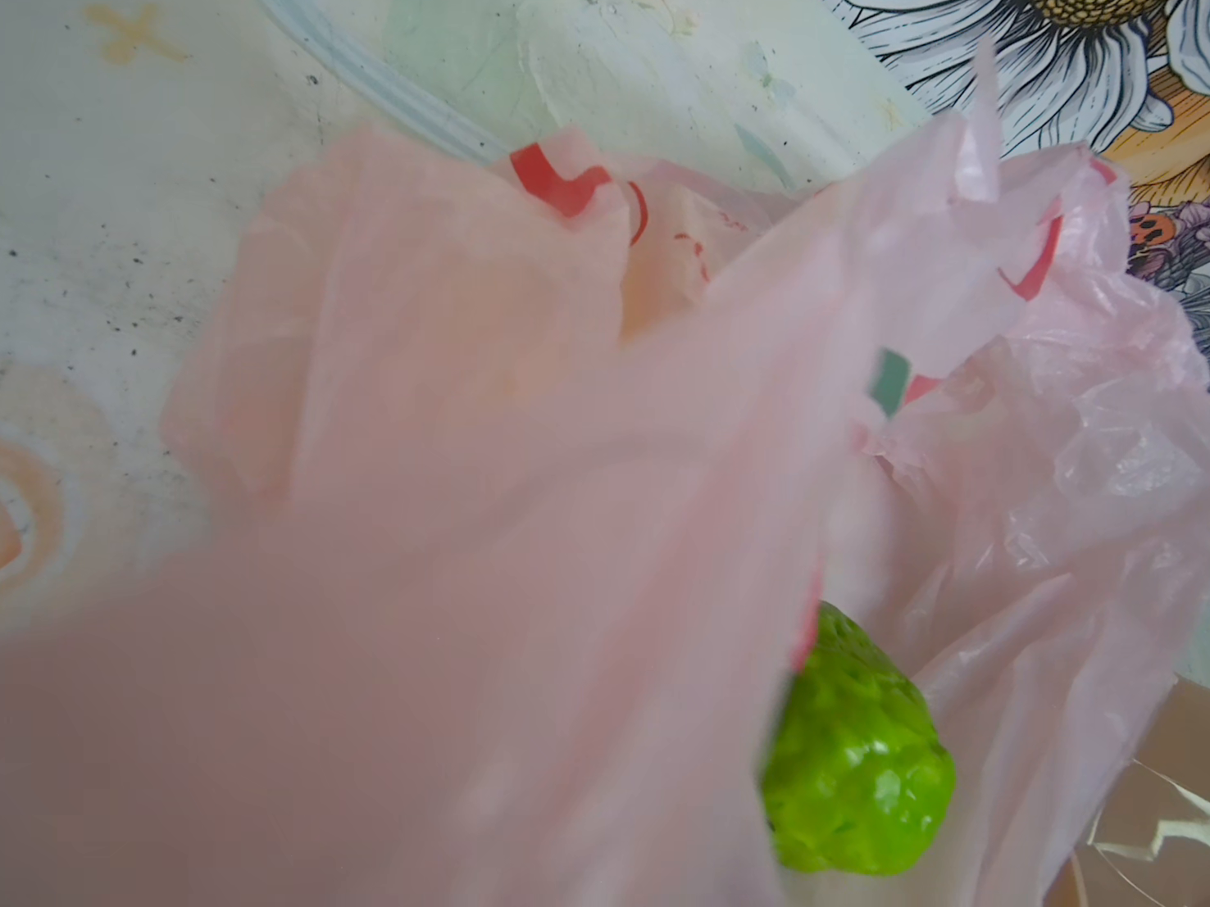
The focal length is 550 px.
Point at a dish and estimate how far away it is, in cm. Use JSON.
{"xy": [1184, 818], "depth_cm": 29.3}
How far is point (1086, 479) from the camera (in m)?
0.205
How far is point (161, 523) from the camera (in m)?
0.135
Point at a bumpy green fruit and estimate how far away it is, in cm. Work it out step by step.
Position in the image: (857, 774)
Opposite edges: (778, 726), (954, 787)
Apparent size = √((954 - 778)² + (787 - 726)²) = 186 px
Physical size ≈ 5.0 cm
Depth = focal length · physical size / apparent size = 550 · 5.0 / 186 = 14.8 cm
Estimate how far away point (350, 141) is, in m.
0.184
